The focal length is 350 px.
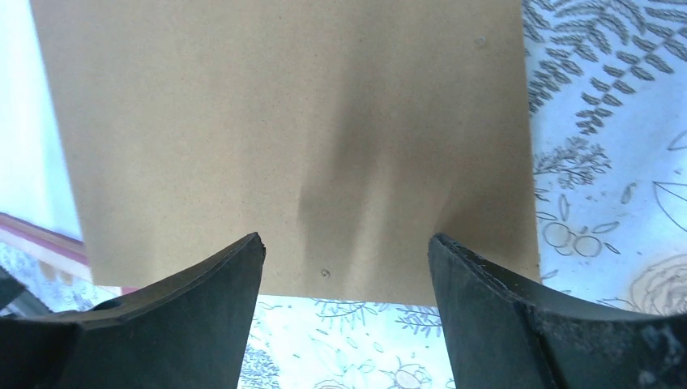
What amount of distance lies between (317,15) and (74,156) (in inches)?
8.36

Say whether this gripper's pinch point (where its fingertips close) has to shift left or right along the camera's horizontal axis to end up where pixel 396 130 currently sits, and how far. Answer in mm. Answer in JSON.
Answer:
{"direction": "right", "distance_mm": 23}

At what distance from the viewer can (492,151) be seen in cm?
13.8

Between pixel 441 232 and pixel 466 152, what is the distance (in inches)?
1.42

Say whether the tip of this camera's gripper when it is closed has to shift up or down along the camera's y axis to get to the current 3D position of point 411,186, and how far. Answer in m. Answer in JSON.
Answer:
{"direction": "up", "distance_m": 0.024}

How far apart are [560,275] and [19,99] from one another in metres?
0.463

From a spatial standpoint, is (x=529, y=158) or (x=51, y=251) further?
(x=51, y=251)

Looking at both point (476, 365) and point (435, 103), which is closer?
point (476, 365)

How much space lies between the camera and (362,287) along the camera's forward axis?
17.8 cm

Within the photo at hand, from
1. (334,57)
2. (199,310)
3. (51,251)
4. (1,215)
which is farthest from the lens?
(1,215)

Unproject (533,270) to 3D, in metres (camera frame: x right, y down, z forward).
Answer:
(0.074, 0.028, 0.138)

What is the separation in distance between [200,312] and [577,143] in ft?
0.439

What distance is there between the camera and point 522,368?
7.0cm

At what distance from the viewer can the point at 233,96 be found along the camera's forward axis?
7.30 inches

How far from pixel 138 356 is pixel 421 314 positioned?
0.422 ft

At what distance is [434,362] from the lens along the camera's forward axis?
16.6 centimetres

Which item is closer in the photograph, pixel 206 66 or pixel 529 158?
pixel 529 158

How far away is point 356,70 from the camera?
15.6 centimetres

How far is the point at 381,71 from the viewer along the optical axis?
0.152 meters

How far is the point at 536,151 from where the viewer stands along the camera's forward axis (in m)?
0.131

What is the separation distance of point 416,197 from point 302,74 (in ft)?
0.260

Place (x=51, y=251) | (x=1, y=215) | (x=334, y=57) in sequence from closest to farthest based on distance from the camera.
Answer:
1. (x=334, y=57)
2. (x=51, y=251)
3. (x=1, y=215)

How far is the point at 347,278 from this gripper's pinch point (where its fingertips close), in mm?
39

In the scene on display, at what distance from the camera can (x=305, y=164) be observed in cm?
17.5

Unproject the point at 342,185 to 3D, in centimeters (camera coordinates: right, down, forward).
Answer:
(-0.2, -0.6, 16.9)

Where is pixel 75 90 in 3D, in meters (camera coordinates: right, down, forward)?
(-0.188, -0.075, 0.240)

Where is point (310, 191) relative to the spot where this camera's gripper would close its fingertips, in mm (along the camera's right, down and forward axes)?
(-17, -22, 27)
